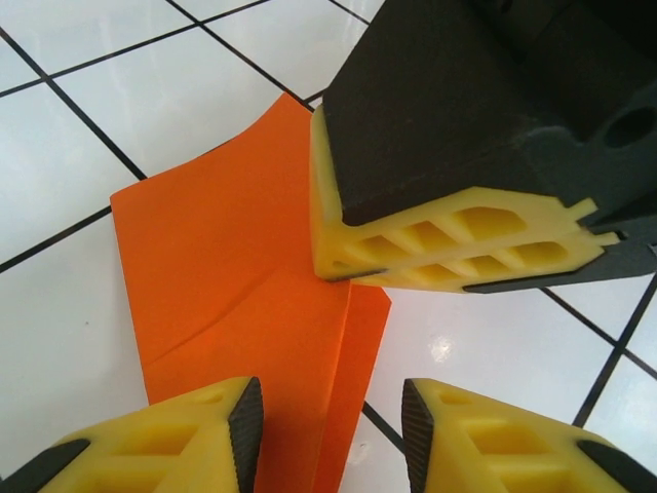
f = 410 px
the surface at (143, 242) range from camera = 16.9 cm
the surface at (240, 72) depth estimate = 24.4 cm
far object the surface at (338, 260) vs the surface at (52, 337) = The surface at (52, 337)
closest to lens, the surface at (215, 84) or the surface at (550, 437) = The surface at (550, 437)
lens-to-surface at (275, 458) distance = 10.1 cm
